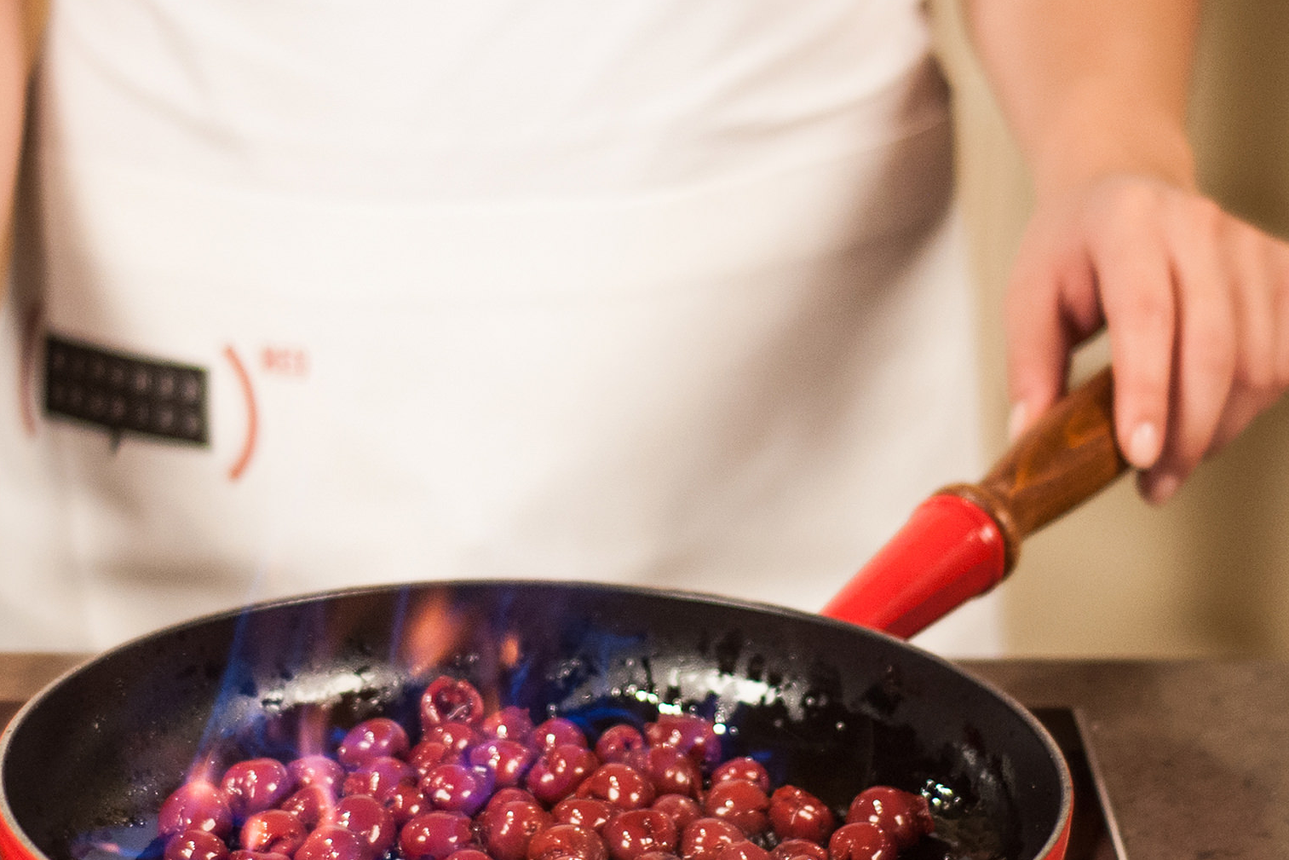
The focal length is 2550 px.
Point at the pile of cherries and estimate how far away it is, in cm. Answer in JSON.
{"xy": [538, 852], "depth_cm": 63.7}
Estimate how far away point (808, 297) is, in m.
0.955
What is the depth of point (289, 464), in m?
0.954
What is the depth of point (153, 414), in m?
0.965
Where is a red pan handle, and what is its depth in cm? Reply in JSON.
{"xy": [986, 519], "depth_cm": 70.5}
